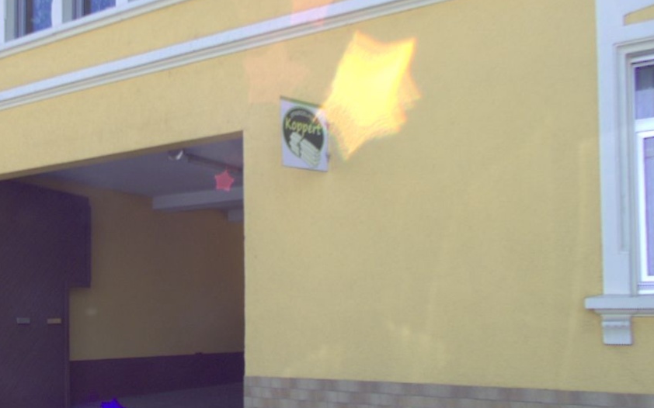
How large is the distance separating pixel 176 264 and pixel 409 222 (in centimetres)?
836

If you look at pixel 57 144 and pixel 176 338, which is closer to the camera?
pixel 57 144

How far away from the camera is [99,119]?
28.7 ft

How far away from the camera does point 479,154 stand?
6.90m

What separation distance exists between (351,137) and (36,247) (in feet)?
18.9

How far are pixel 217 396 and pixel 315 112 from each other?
713 cm

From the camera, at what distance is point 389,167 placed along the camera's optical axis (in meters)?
7.23

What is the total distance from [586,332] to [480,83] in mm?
2139

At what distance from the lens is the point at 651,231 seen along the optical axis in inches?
258

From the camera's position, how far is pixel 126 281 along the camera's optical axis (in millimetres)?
13316

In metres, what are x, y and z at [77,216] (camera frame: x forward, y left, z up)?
(11.92, 3.95, -0.16)

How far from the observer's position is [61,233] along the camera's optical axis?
37.8 ft

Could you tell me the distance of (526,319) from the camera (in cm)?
663

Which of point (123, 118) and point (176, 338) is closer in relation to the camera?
point (123, 118)

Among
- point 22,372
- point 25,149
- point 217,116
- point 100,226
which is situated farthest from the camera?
point 100,226

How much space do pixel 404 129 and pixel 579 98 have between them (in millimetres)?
1377

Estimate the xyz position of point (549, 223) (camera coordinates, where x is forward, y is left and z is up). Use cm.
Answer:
(664, -170, -17)

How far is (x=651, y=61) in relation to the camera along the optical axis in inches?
274

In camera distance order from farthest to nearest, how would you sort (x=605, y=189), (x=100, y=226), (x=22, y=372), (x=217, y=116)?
(x=100, y=226) → (x=22, y=372) → (x=217, y=116) → (x=605, y=189)

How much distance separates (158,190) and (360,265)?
24.7 ft

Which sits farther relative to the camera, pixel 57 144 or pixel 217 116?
pixel 57 144

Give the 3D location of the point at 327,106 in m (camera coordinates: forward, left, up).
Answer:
(7.50, 0.02, 0.87)

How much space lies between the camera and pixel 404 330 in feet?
22.9
